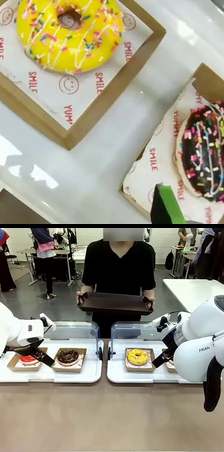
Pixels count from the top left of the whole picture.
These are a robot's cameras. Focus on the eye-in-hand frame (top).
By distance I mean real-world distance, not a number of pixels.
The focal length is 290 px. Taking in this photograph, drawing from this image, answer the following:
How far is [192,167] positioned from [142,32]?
0.428ft

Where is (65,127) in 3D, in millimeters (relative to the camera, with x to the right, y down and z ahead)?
(-39, 13, 243)

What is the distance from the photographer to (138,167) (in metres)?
0.236

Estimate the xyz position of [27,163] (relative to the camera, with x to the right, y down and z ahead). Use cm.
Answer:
(-7.0, 4.3, 23.0)

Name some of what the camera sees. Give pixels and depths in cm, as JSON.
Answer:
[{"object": "yellow sprinkled donut", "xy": [69, 22], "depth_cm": 24.2}]

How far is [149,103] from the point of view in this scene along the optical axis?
0.267 meters

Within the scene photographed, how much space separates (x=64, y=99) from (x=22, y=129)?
0.146 feet

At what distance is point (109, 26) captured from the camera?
0.764 feet

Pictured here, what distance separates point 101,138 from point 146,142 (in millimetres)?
40

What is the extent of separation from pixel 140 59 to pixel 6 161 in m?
0.144

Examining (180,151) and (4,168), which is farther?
(180,151)

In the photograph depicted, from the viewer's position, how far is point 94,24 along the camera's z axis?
0.755ft

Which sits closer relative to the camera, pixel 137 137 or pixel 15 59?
pixel 15 59

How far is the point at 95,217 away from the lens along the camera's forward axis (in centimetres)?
23.8

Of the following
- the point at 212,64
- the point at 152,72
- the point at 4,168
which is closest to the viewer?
the point at 4,168

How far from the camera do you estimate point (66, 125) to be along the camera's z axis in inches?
9.57

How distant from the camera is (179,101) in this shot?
0.845ft

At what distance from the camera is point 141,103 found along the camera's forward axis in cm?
26.4
